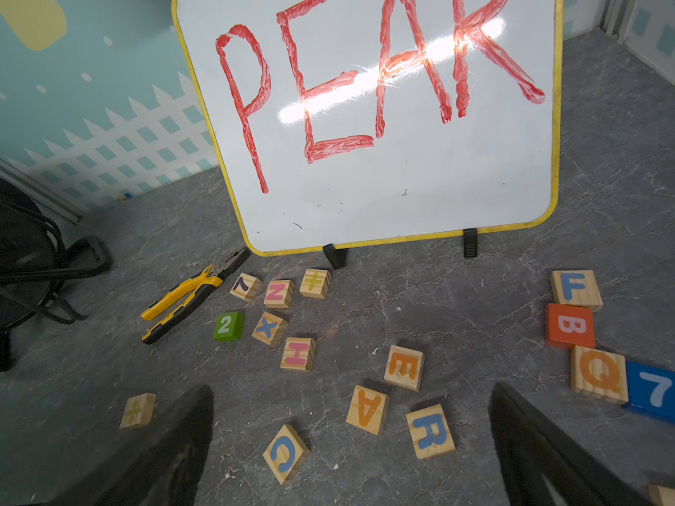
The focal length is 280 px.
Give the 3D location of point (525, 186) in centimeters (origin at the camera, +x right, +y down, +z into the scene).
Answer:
(18.2, -6.0, 26.3)

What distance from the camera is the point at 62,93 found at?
560 millimetres

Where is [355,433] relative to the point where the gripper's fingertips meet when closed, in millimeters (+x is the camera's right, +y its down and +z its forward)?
(11, 103, 162)

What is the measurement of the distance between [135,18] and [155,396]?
1.764 feet

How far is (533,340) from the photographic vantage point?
23.8cm

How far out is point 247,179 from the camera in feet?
1.178

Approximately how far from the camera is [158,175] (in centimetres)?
69.9

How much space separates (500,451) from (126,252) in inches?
26.50

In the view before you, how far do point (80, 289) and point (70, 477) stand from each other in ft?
1.086

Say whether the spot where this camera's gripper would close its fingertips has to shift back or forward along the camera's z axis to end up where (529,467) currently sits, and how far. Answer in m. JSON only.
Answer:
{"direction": "back", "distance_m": 0.025}

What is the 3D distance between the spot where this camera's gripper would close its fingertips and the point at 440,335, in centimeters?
20.1

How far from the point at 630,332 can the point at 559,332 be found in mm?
54

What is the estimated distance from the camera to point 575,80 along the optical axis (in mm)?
369

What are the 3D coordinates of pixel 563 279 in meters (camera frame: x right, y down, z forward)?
(0.200, 0.022, 0.240)

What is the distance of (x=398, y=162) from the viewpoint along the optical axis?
296 millimetres

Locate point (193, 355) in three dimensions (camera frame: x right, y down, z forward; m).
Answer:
(-0.184, 0.122, 0.376)

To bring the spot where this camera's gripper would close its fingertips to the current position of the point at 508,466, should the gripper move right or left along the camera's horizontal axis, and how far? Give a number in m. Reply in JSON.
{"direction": "right", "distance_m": 0.044}

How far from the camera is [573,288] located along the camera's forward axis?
23.3cm

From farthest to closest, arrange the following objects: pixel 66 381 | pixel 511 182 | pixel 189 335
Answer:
pixel 66 381 → pixel 189 335 → pixel 511 182

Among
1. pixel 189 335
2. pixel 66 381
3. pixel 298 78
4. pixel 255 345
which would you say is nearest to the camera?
pixel 298 78

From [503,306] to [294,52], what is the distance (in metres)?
0.315

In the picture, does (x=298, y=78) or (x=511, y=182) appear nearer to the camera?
(x=511, y=182)

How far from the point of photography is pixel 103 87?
1.806 feet

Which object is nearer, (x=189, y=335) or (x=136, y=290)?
(x=189, y=335)

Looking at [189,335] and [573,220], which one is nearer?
[573,220]

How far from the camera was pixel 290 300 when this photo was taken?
359 millimetres

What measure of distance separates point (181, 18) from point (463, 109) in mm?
313
